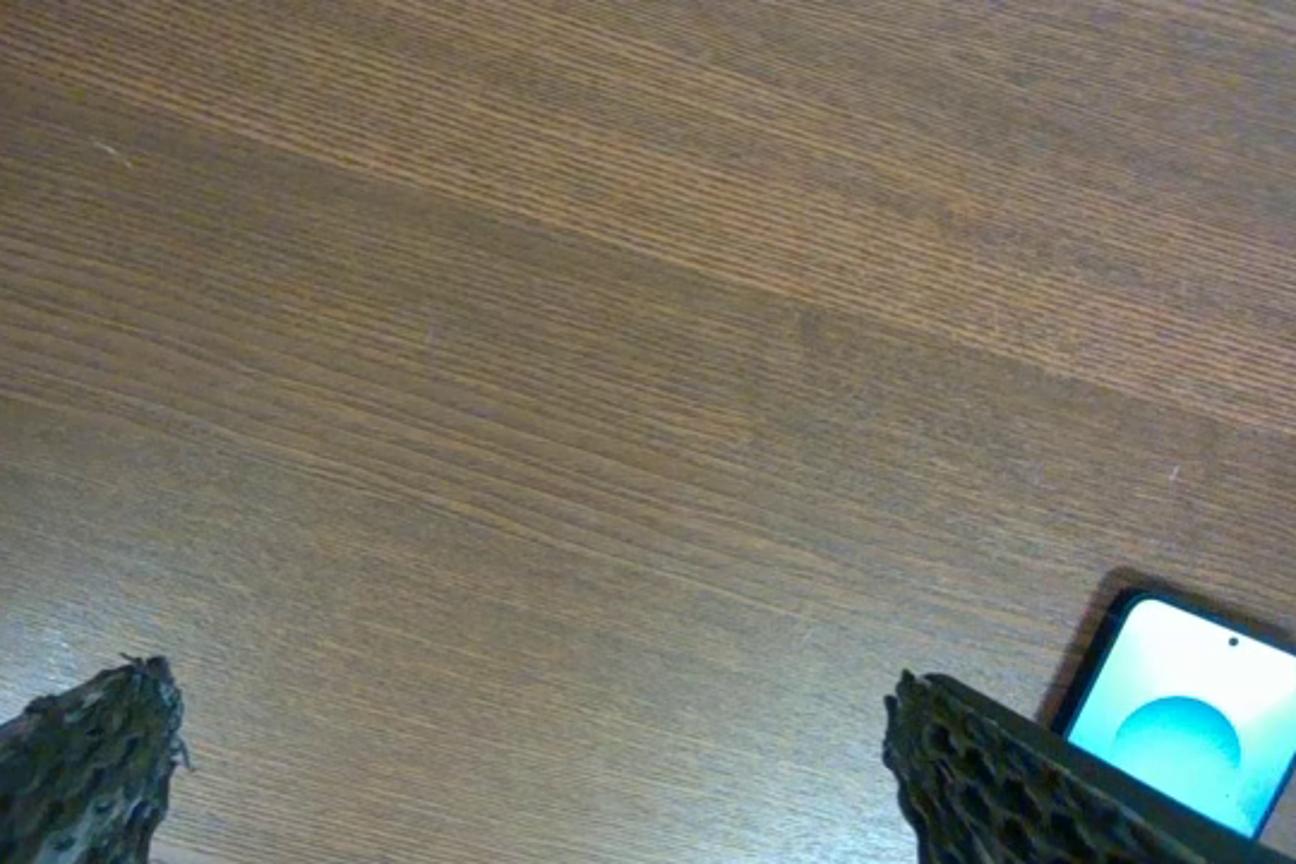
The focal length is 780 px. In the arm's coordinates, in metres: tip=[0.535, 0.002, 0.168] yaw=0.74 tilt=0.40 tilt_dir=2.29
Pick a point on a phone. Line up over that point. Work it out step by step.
Phone: pixel (1194, 706)
Going straight down, the gripper lands at: (539, 504)
Error right in the image ≈ 0.226 m
Error up in the image ≈ -0.068 m
Image right, in the arm's axes = (cos(yaw), sin(yaw)) = (cos(0.74), sin(0.74)) = (0.738, 0.674)
Image up, in the arm's axes = (-sin(yaw), cos(yaw)) = (-0.674, 0.738)
Move = error right × image right + error up × image up = 0.226 × (0.738, 0.674) + (-0.068) × (-0.674, 0.738) = (0.213, 0.102) m
New position = tip + move = (0.535, 0.002) + (0.213, 0.102) = (0.748, 0.104) m
Length of the move = √(0.213² + 0.102²) = 0.236 m
Lined up already (within 0.02 m)? 0.236 ≥ 0.02, so no
